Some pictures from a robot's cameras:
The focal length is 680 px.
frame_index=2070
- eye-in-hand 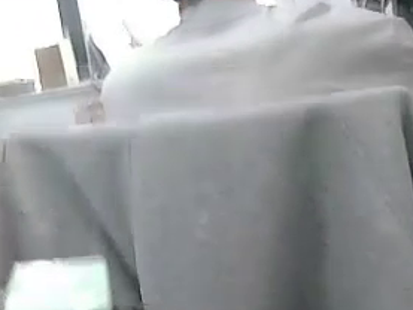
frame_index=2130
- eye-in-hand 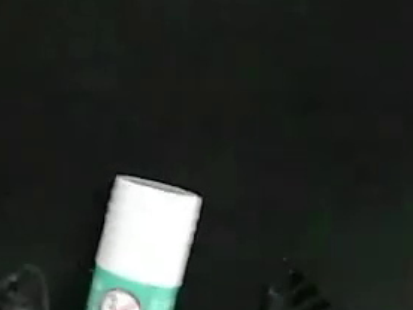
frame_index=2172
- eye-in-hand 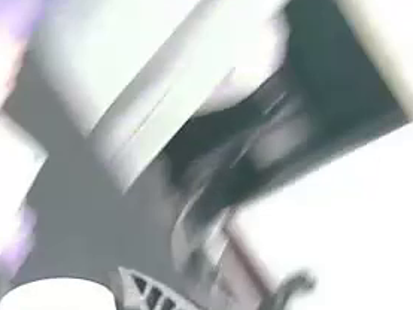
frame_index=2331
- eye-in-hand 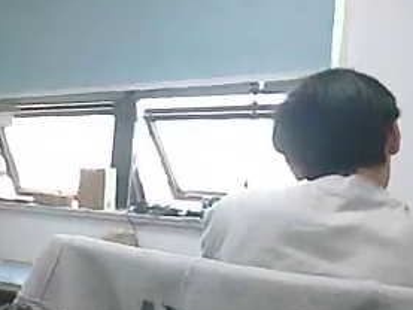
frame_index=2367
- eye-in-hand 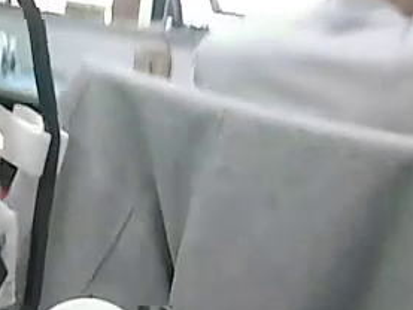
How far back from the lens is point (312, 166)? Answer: around 52.7 cm
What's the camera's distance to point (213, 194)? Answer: around 54.4 cm
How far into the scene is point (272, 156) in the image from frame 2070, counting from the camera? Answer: around 51.2 cm
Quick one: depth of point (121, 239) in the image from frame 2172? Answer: around 47.9 cm
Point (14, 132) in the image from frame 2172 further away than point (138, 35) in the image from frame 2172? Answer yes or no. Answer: no
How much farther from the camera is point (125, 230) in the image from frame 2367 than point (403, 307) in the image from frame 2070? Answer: 10.2 cm
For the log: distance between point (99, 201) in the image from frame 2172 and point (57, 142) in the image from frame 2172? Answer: around 5.3 cm
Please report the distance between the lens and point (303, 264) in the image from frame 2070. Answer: around 52.6 cm
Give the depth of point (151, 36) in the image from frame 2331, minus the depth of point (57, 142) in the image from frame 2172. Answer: 189.1 cm
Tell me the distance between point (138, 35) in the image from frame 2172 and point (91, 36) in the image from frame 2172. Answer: around 4.0 cm
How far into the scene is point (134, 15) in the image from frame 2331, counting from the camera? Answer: around 241.5 cm
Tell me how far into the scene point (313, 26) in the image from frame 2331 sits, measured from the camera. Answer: around 208.1 cm
